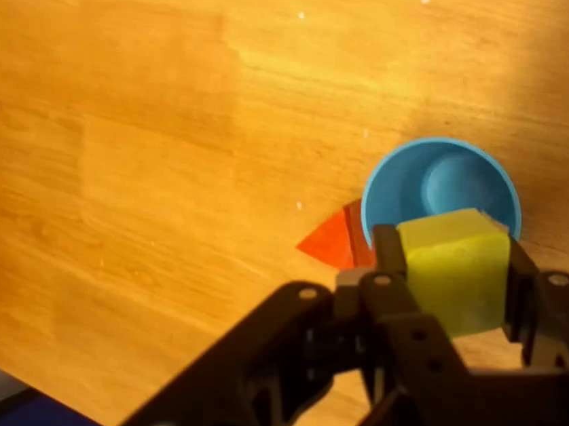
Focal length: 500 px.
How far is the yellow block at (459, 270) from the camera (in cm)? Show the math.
Real size ~ 3.9 cm
Opposite edges: (449, 212), (471, 334)
Apparent size = sqrt((471 - 449)**2 + (334 - 212)**2) = 124 px
Distance = focal length * real size / apparent size = 500 * 3.9 / 124 = 15.7 cm
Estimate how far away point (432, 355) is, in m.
0.091
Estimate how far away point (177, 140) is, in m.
0.411
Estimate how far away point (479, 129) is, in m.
0.311
